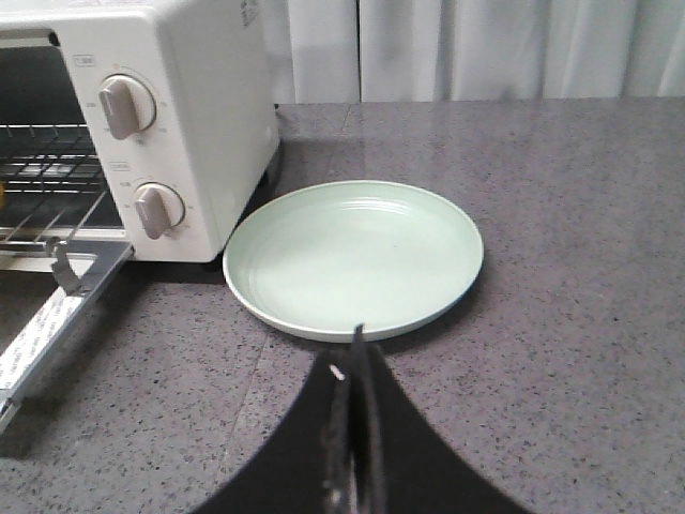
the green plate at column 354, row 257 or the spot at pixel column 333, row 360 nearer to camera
the spot at pixel column 333, row 360
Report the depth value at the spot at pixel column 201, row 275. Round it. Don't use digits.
forty-three centimetres
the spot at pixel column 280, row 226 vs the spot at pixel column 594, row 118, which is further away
the spot at pixel column 594, row 118
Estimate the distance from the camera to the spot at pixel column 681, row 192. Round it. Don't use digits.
forty-eight centimetres
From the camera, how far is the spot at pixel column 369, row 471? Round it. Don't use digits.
seven centimetres
